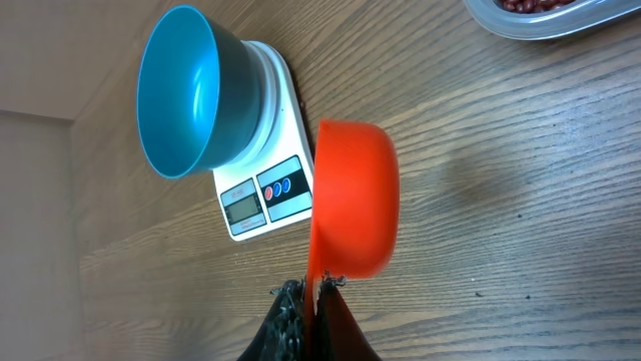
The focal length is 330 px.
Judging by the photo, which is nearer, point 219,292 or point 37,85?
point 219,292

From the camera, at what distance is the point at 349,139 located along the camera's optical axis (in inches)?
4.47

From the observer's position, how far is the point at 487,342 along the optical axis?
0.234 metres

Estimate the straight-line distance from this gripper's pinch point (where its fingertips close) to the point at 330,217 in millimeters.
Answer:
25

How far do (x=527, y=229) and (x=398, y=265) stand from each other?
102 millimetres

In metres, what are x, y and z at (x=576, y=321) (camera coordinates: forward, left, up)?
(0.202, -0.162, -0.089)

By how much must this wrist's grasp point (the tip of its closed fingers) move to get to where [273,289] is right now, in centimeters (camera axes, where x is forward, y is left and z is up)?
(28.0, 5.1, -9.2)

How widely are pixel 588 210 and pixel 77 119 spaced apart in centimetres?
105.7

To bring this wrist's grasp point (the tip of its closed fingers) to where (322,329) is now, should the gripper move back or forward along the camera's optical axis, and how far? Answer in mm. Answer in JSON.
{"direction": "back", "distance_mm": 25}

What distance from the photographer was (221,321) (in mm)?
440

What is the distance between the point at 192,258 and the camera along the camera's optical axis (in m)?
0.487

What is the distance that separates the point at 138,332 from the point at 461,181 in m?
0.647

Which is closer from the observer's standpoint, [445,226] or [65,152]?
[445,226]

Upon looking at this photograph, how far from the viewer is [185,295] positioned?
19.76 inches

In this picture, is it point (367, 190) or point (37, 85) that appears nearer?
point (367, 190)

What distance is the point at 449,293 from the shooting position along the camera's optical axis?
251 millimetres

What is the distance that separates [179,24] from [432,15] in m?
0.245

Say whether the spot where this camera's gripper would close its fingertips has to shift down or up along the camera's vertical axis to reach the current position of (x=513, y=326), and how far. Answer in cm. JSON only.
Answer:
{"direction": "down", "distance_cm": 6.7}

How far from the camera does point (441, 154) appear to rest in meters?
0.255

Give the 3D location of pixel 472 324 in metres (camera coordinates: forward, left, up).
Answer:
(0.240, -0.115, -0.108)

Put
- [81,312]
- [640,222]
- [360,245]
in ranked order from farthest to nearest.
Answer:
[81,312]
[640,222]
[360,245]

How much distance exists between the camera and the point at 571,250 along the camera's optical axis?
0.667 feet

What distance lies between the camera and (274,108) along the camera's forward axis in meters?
0.330

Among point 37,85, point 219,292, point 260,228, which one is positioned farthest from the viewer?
point 37,85

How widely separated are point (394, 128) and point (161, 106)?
273 millimetres

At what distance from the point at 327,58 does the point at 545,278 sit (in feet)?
0.854

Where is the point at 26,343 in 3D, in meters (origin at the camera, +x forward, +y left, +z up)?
(0.759, 0.685, -0.386)
